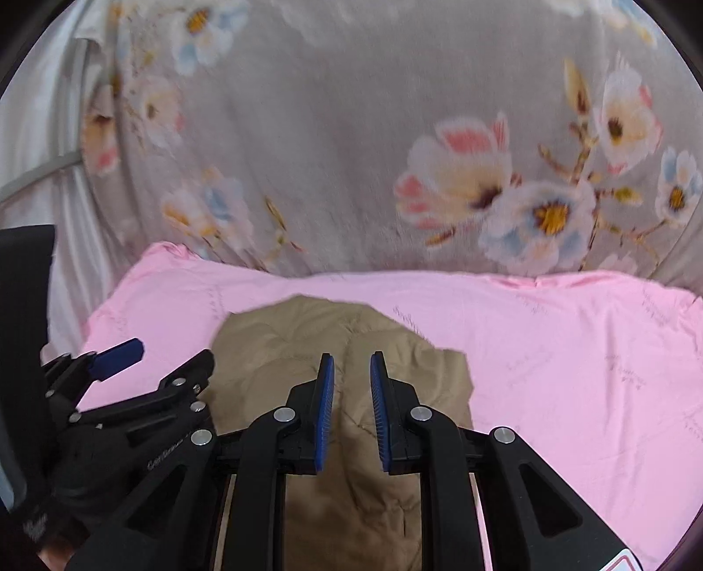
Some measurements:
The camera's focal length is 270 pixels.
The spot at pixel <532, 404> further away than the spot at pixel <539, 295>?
Nope

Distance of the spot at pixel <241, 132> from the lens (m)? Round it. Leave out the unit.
0.36

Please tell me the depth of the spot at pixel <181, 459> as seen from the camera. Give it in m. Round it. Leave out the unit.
0.05

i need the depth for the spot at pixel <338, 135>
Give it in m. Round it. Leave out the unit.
0.34

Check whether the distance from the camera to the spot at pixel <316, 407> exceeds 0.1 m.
Nope

